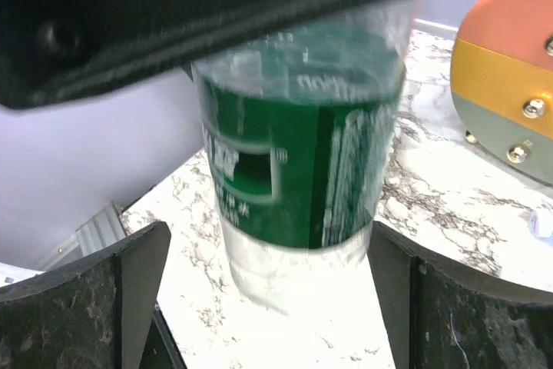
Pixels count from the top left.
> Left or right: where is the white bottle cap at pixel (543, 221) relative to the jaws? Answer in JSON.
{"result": "right"}
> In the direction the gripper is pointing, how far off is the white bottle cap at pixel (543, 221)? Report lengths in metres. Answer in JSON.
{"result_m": 0.119}
